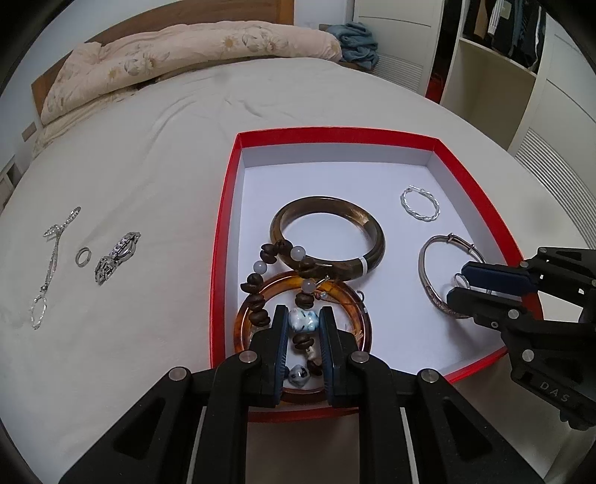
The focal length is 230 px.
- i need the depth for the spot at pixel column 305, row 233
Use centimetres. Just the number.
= 15.7
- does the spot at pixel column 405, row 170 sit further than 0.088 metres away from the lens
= yes
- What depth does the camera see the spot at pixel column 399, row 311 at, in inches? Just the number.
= 5.0
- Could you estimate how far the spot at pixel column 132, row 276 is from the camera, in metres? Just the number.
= 0.136
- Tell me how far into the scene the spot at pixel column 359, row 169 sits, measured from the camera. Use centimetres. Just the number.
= 20.1
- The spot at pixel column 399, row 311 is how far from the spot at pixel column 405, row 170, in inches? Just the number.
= 5.9
